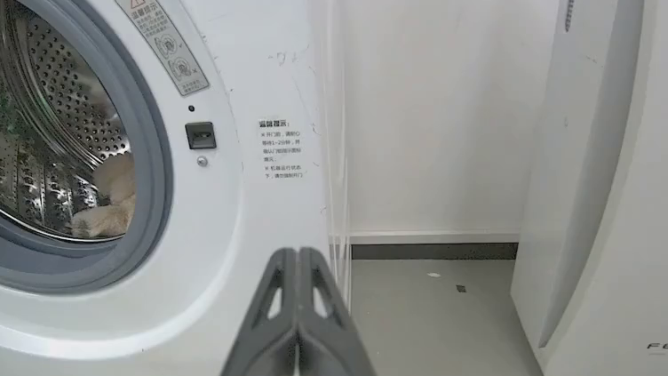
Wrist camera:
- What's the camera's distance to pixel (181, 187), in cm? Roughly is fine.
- 37 centimeters
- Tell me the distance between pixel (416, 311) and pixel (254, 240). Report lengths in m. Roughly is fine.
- 0.55 meters
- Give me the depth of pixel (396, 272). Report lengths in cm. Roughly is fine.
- 95 centimeters
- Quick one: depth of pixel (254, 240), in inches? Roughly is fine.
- 14 inches
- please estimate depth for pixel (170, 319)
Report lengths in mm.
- 437 millimeters
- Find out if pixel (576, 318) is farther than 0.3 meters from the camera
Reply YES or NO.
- YES
